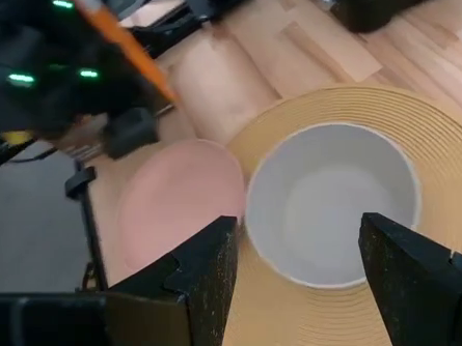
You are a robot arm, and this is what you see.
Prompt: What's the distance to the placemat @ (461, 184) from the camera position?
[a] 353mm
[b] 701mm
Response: [a]

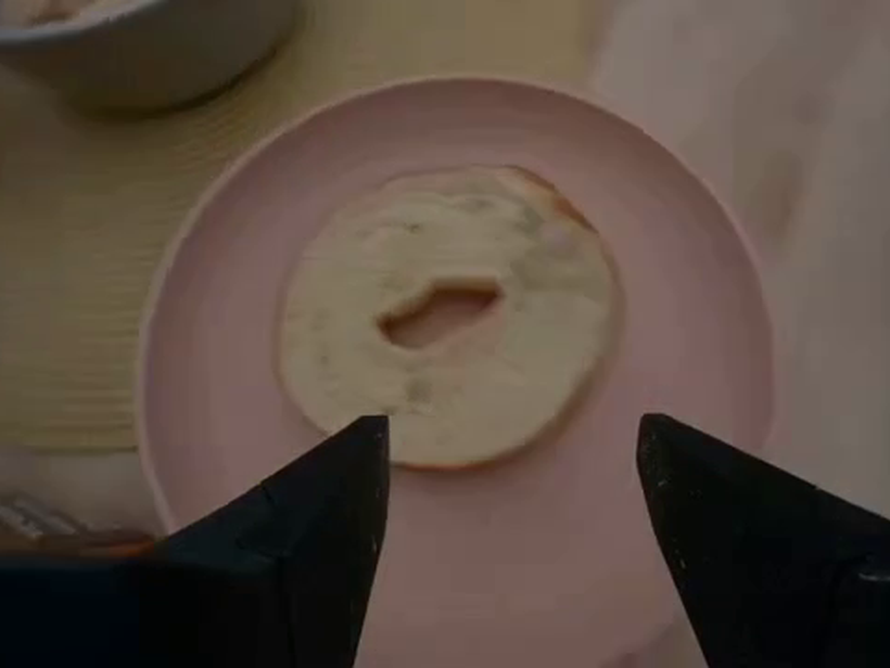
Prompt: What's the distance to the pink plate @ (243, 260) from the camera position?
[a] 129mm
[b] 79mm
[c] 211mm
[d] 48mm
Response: [c]

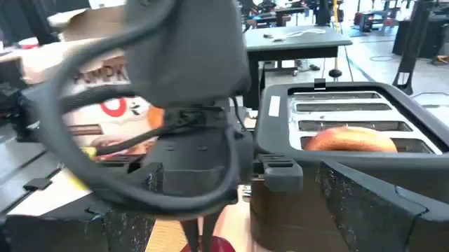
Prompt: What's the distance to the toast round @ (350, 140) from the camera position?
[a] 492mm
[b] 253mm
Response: [b]

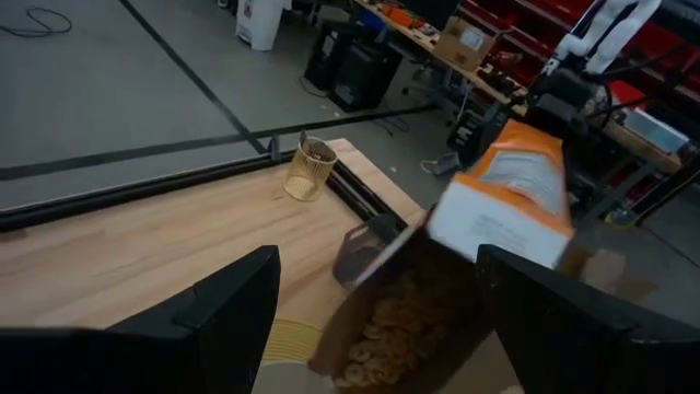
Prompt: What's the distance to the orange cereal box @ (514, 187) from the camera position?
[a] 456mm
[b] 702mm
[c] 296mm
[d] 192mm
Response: [d]

